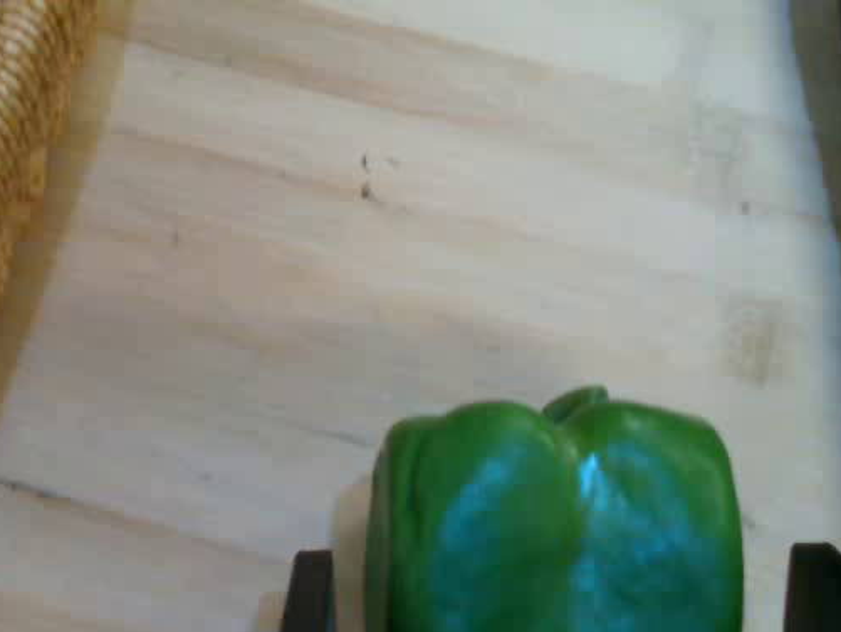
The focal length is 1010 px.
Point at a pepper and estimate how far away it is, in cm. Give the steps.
Pixel: (558, 563)
Endpoints: (366, 565), (742, 565)
Apparent size = 742 − 366 = 376 px
True size ≈ 6.7 cm
Distance from the camera = focal length × true size ÷ apparent size = 1010 × 6.7 ÷ 376 = 18.0 cm
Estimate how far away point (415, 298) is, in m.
0.24
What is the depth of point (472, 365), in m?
0.24
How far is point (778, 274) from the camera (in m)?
0.24
